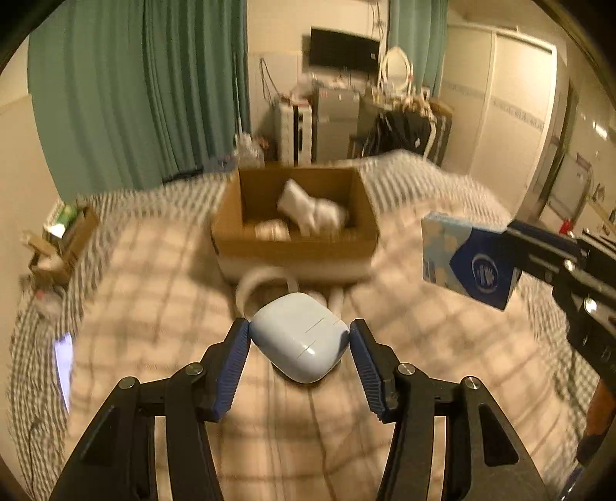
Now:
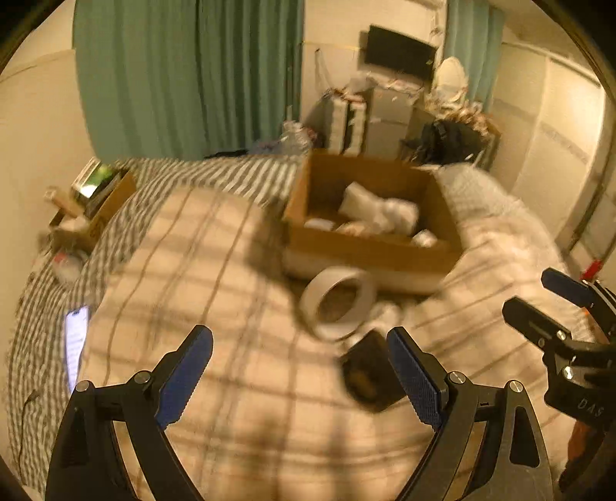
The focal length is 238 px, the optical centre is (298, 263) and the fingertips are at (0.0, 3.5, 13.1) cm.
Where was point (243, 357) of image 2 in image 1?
[190, 354]
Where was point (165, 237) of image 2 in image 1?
[124, 264]
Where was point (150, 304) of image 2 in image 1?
[118, 322]
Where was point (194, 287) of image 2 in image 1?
[149, 302]
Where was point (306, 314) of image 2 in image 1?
[240, 312]
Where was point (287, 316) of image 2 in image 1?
[226, 316]
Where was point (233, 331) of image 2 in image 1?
[181, 333]
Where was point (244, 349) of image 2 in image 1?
[191, 347]
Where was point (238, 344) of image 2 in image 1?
[185, 344]
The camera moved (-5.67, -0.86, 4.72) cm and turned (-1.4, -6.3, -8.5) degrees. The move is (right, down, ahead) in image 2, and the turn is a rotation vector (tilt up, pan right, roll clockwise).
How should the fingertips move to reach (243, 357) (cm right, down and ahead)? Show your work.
Same point in image 1: (190, 354)
Lens distortion: too large to triangulate
Depth: about 18.7 cm
Right of the camera: about -4.7 cm
Down from the camera: about 8.0 cm
From the fingertips = (right, down, depth) - fingertips = (-4.7, 8.0, 18.7) - (0.0, 3.5, 13.1) = (-4.7, 4.5, 5.6) cm
Between the fingers? no
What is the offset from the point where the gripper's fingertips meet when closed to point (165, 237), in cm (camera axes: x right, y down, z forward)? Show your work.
Same point in image 1: (124, 264)
Lens distortion: too large to triangulate
Depth: about 26.6 cm
Right of the camera: about -16.8 cm
Down from the camera: about -3.3 cm
From the fingertips = (right, down, depth) - fingertips = (-16.8, -3.3, 26.6) - (0.0, 3.5, 13.1) = (-16.8, -6.8, 13.5) cm
Between the fingers? no
